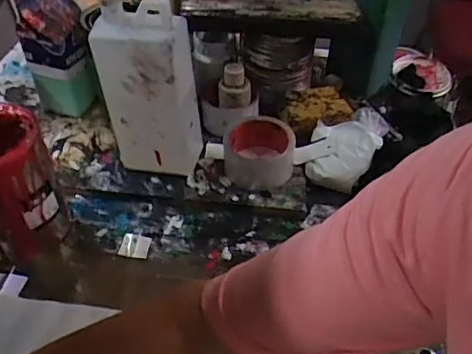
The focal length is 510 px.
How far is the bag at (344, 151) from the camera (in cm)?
67.6
